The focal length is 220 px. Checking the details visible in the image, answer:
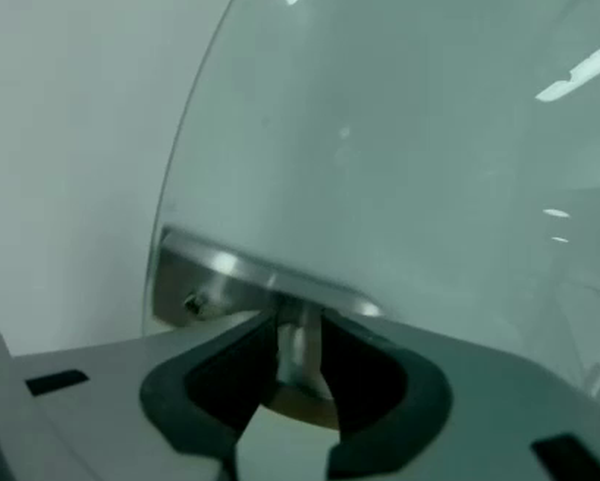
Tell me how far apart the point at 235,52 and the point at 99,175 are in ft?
0.54

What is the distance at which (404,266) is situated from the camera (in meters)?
0.17

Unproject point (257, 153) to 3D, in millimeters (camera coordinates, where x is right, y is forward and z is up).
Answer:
(-32, 153, 64)

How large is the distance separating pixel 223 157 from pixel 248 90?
5.6 cm

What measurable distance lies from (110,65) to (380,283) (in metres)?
0.31

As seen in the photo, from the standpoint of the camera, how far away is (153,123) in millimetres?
148

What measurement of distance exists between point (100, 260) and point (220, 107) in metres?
0.18

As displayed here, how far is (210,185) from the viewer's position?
16.3 centimetres

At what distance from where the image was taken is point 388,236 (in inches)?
6.40

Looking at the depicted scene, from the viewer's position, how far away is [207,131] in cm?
15.1

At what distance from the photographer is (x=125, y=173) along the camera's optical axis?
15.6cm

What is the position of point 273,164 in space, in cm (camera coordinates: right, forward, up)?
(-2.0, 15.5, 5.5)

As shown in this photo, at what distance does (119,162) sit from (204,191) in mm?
87

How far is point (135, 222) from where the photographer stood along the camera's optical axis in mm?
168

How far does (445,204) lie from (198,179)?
0.642ft

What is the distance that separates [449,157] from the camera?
0.14 meters

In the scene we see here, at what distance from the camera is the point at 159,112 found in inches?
5.74

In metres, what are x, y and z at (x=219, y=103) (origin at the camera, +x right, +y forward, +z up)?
(-0.064, 0.145, 0.104)
